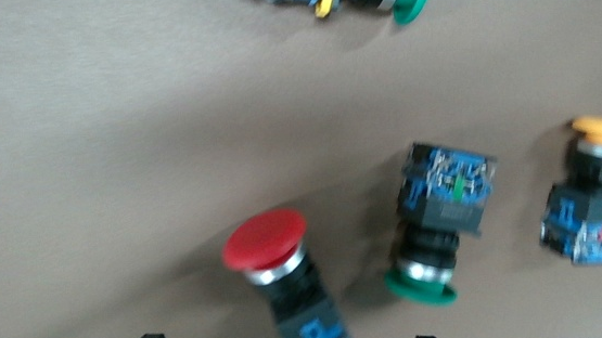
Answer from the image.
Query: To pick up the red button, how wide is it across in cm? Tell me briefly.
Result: 3.8 centimetres wide.
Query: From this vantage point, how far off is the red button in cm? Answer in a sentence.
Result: It's about 18.1 centimetres away.
